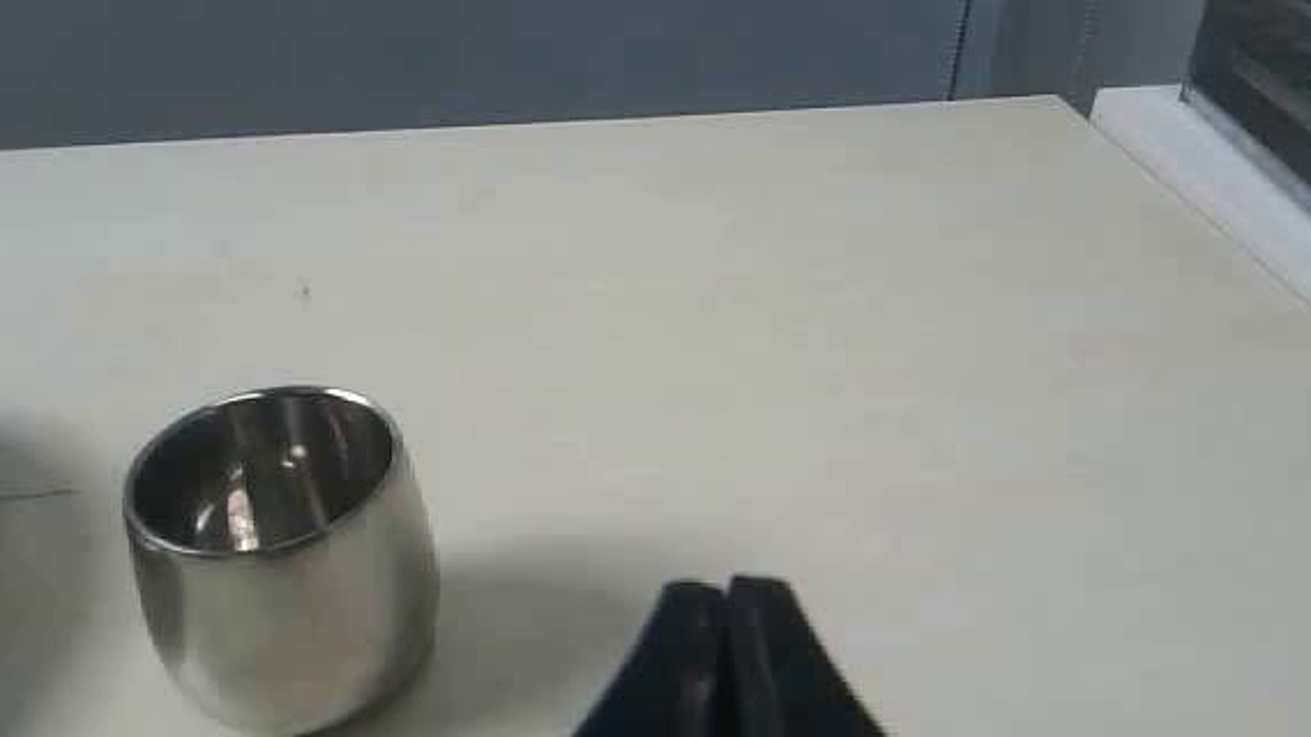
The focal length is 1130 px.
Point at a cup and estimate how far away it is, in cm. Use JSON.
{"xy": [282, 560], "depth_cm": 27.1}
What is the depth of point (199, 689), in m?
0.29
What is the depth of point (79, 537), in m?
0.38
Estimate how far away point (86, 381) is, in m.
0.45
